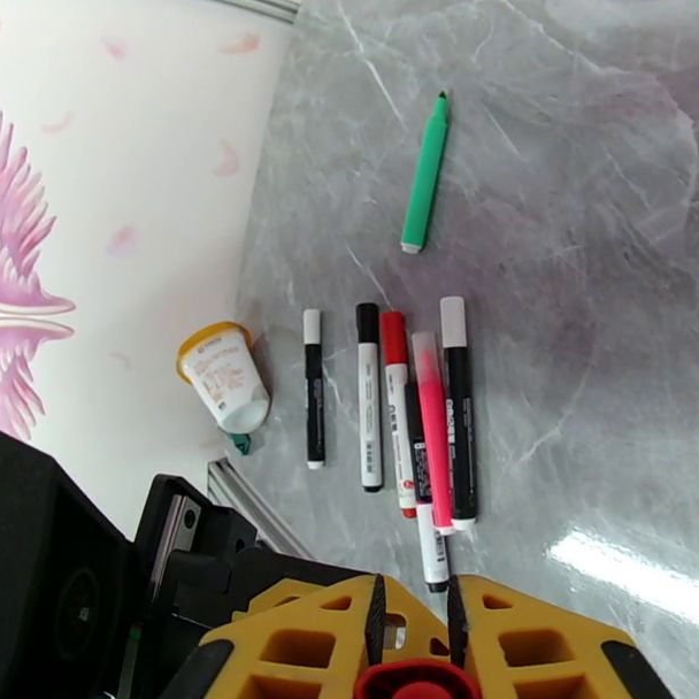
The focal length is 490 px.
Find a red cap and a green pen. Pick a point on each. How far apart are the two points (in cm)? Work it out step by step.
Red cap: pixel (393, 321), depth ≈ 34.6 cm
Green pen: pixel (435, 132), depth ≈ 31.8 cm
Offset across the image ≈ 13.5 cm
Depth offset = 34.6 - 31.8 = 2.8 cm
Distance = √(offset across the image² + depth offset²) = √(13.5² + 2.8²) = 13.8 cm
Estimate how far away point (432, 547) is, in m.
0.301
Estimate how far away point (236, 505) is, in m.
0.615
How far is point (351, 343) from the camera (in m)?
0.404
